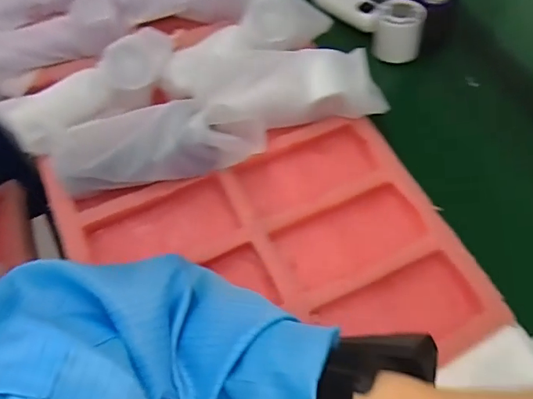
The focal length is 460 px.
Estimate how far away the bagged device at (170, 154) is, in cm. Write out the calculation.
Opposite edges: (64, 187), (264, 137)
True size ~ 19.6 cm
Size in the image = sqrt((264 - 64)**2 + (187 - 137)**2) = 206 px
Depth = focal length * true size / size in the image = 460 * 19.6 / 206 = 43.8 cm
